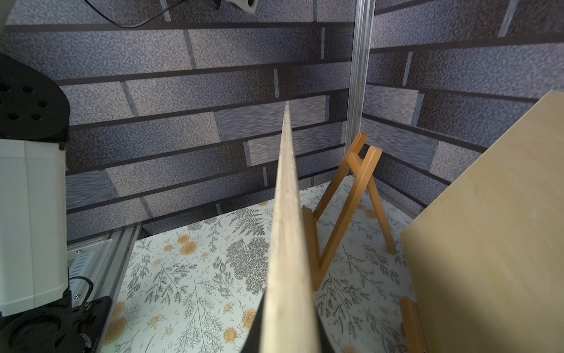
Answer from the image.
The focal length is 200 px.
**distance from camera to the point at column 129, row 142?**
approx. 48.0 centimetres

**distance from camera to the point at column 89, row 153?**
approx. 46.0 centimetres

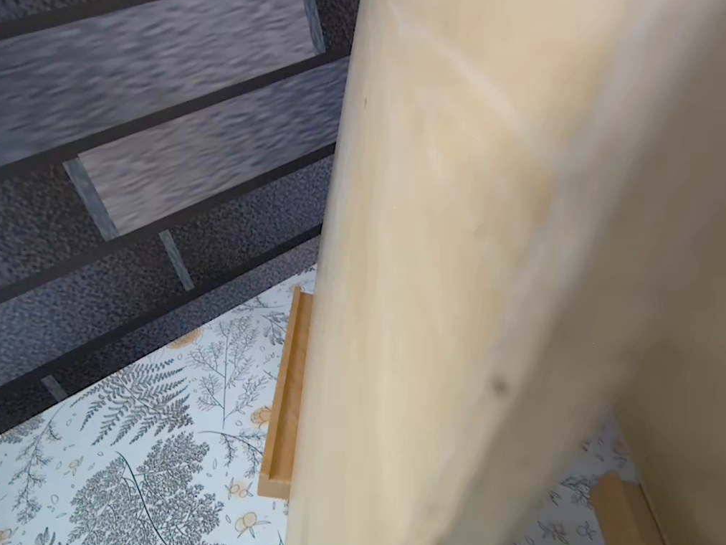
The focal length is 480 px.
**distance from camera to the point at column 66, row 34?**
approx. 44.9 centimetres

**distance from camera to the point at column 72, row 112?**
approx. 46.5 centimetres

